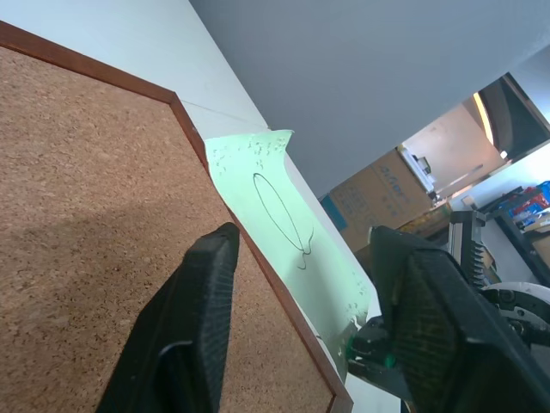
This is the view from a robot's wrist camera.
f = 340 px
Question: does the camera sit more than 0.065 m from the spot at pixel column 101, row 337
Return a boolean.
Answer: True

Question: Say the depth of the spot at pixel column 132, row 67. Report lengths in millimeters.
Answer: 286 mm

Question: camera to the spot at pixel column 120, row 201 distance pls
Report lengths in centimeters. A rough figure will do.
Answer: 18 cm

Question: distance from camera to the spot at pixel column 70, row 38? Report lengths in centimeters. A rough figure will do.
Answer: 23 cm

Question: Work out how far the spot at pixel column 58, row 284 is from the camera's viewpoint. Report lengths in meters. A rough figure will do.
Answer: 0.13 m

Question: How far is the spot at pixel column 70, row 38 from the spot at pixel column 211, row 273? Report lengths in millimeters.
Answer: 246 mm

